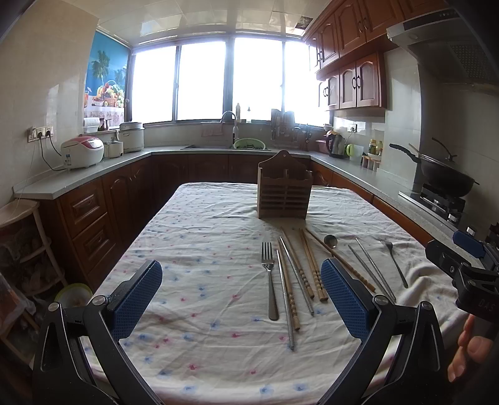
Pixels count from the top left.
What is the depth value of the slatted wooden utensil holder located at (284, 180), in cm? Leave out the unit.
50.0
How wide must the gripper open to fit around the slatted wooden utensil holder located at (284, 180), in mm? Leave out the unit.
152
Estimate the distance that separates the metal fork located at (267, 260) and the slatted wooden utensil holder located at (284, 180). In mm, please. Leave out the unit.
230
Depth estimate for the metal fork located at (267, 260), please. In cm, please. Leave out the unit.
36.3
